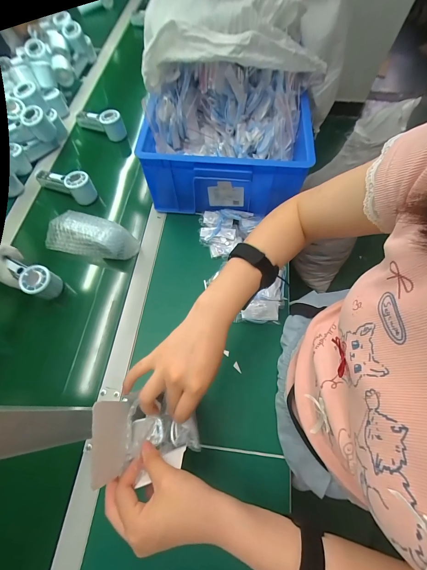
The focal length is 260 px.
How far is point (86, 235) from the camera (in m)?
0.527
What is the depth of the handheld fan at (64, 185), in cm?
65.0
